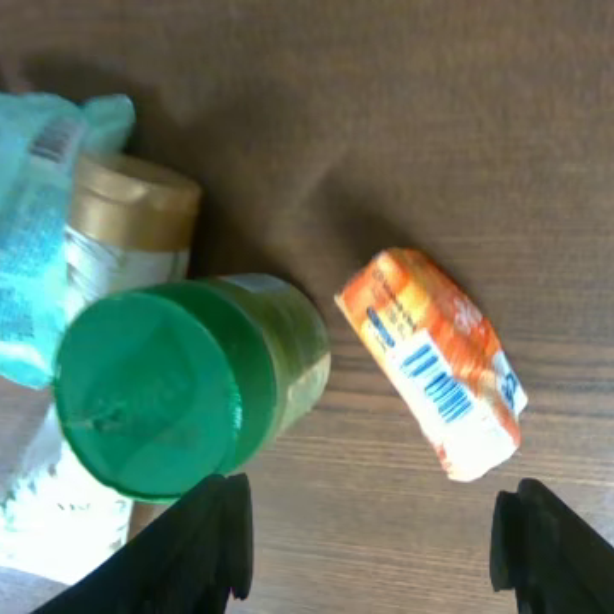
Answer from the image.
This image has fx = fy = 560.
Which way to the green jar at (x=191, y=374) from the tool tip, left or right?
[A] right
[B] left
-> [B]
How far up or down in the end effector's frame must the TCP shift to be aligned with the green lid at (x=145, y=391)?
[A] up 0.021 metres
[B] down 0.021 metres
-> [B]
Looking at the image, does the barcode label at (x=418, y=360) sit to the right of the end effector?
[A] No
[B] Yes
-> [B]
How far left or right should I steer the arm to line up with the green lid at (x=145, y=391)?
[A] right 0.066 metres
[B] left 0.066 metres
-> [B]
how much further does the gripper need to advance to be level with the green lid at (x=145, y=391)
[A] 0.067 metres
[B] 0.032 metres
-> [A]
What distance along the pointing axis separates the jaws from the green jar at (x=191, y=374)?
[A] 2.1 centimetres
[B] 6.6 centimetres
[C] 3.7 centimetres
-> [B]
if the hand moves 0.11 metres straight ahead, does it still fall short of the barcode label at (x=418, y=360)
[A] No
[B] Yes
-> [A]
